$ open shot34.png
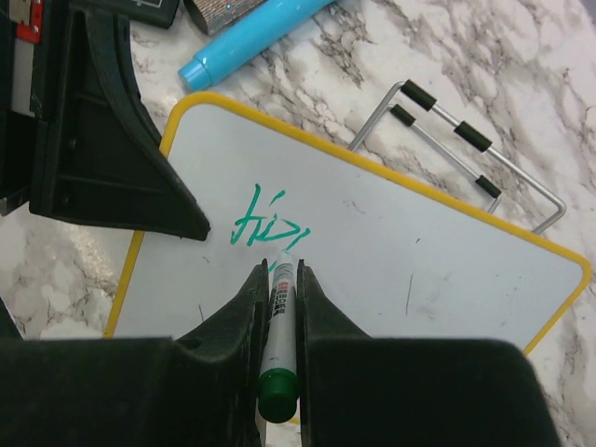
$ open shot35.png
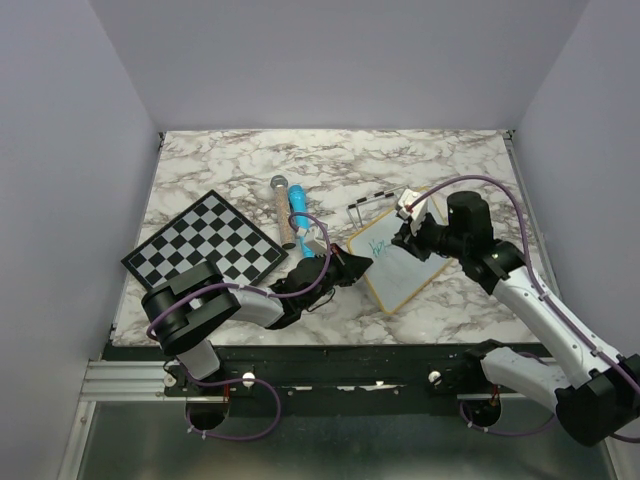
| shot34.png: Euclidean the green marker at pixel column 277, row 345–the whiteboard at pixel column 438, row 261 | 16.8 cm. |
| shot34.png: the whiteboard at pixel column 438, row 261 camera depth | 23.5 cm. |
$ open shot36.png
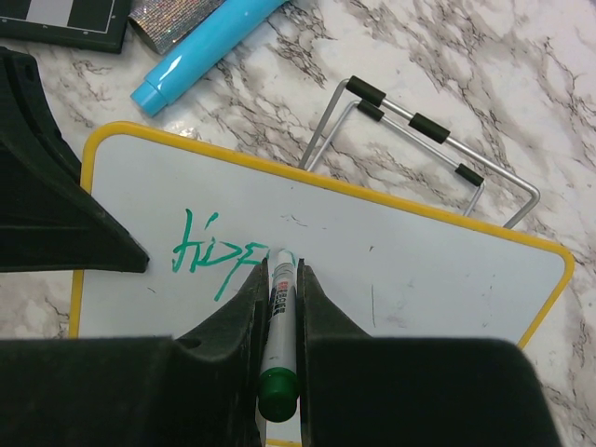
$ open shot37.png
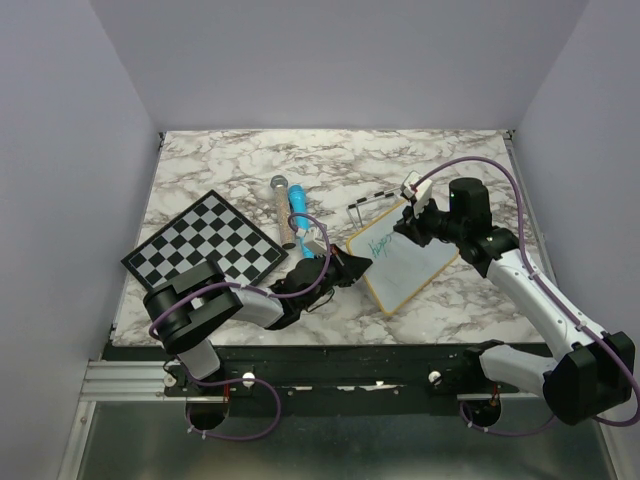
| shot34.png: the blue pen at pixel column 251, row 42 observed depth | 34.3 cm. |
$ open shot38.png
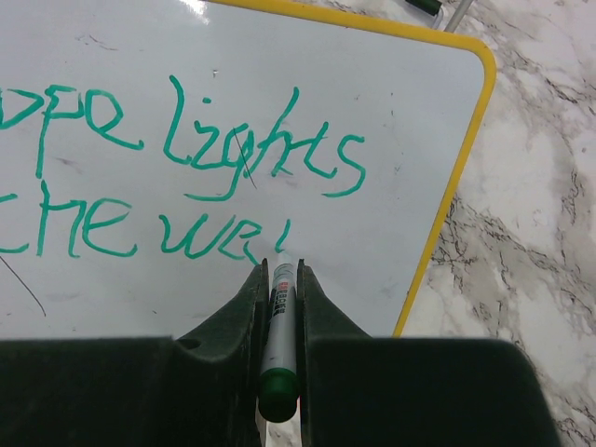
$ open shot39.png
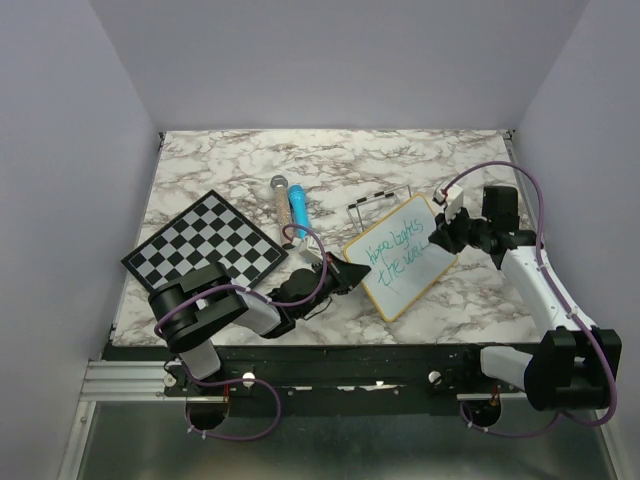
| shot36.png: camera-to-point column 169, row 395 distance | 4.1 cm. |
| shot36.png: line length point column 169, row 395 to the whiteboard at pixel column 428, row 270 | 20.2 cm. |
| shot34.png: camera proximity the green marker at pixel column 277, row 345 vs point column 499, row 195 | The green marker at pixel column 277, row 345. |
